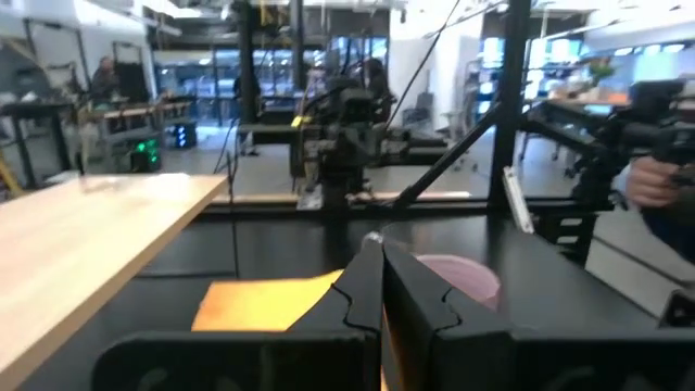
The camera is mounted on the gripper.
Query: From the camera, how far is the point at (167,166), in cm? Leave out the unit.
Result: 508.8
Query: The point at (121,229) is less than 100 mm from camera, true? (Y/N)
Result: N
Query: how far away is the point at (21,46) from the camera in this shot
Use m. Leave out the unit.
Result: 4.241
